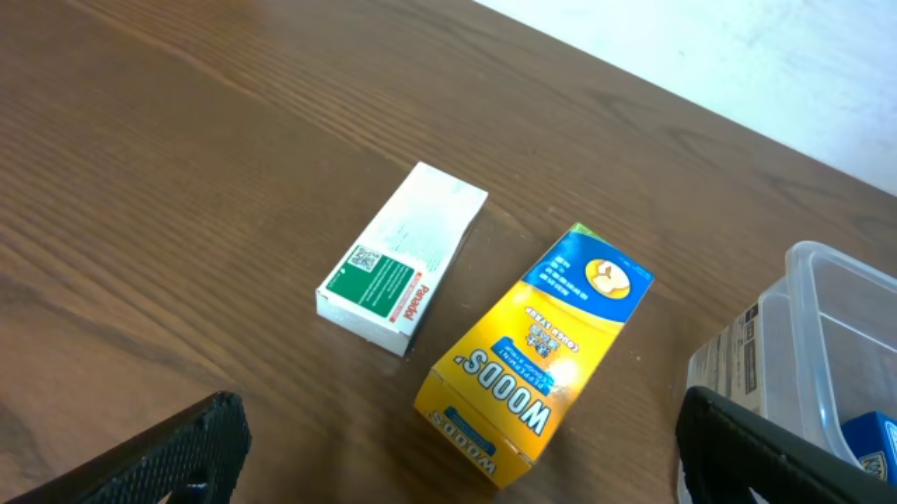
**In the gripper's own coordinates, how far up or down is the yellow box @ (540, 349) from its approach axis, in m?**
The up/down move of the end effector in its own frame that lines it up with the yellow box @ (540, 349) is 0.061 m down.

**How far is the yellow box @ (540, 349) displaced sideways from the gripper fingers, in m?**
Compared with the fingertips, the yellow box @ (540, 349) sits off to the side by 0.041 m right.

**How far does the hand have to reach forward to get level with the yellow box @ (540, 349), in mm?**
In the pointing direction, the distance still to close between the jaws and the yellow box @ (540, 349) is 100 mm.

